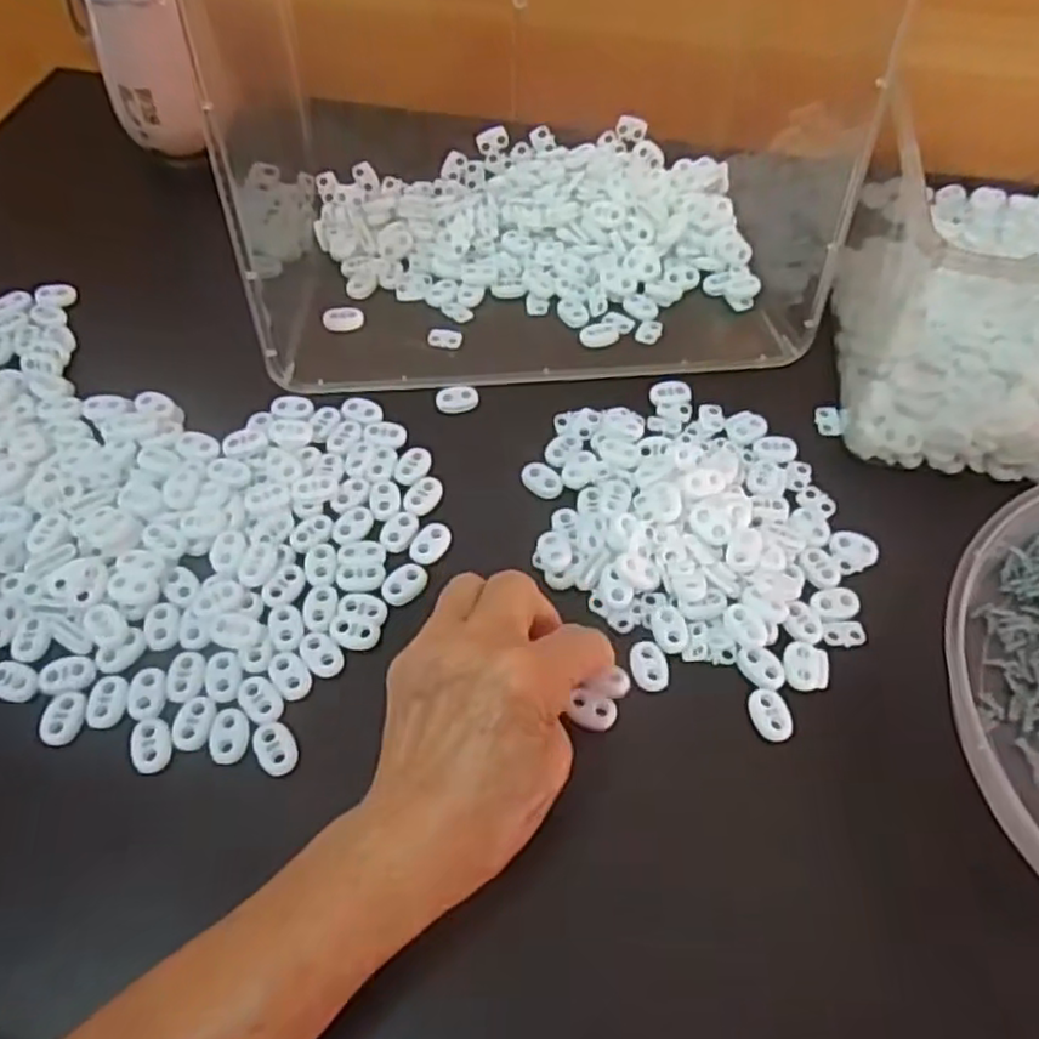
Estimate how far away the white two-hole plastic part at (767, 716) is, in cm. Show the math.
Edges: (759, 688), (781, 742)
Actual size ≈ 2.5 cm
Size in pixels = √((781 − 759)² + (742 − 688)²) = 58 px
Focal length ≈ 820 px
Distance = focal length × actual size / size in pixels = 820 × 2.5 / 58 = 35.3 cm
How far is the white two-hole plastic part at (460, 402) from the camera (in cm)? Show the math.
Edges: (435, 404), (479, 396)
Actual size ≈ 2.4 cm
Size in pixels = √((479 − 435)² + (404 − 396)²) = 45 px
Distance = focal length × actual size / size in pixels = 820 × 2.4 / 45 = 43.7 cm
